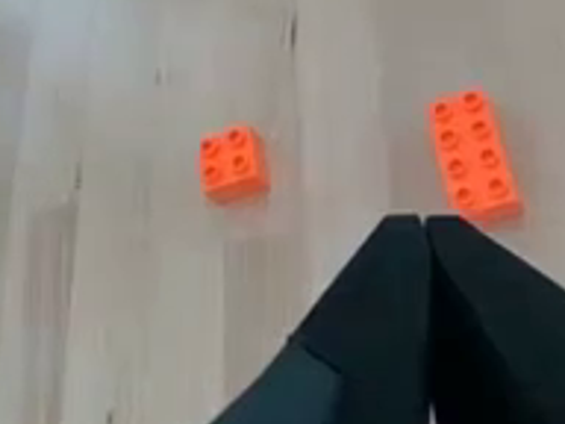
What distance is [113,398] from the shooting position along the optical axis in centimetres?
51.6

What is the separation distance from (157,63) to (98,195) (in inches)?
3.52

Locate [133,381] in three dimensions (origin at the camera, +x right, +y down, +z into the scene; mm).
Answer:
(-76, 86, 514)

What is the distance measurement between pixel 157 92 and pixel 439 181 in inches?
7.49

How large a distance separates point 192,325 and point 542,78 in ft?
0.732

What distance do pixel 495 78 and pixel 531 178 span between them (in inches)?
2.40

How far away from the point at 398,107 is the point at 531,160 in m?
0.080

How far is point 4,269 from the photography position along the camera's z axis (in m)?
0.575

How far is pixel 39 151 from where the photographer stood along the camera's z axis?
598 millimetres

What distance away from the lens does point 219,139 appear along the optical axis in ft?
1.717

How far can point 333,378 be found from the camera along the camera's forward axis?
69 mm

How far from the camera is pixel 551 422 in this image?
68mm

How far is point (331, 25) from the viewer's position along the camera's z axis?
1.798 ft

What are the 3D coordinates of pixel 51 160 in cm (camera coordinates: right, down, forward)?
(-14.0, -3.3, 59.2)

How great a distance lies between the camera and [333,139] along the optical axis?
20.44 inches

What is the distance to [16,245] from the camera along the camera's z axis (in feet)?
1.895

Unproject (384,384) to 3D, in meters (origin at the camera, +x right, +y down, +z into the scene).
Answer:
(0.007, 0.012, 0.068)
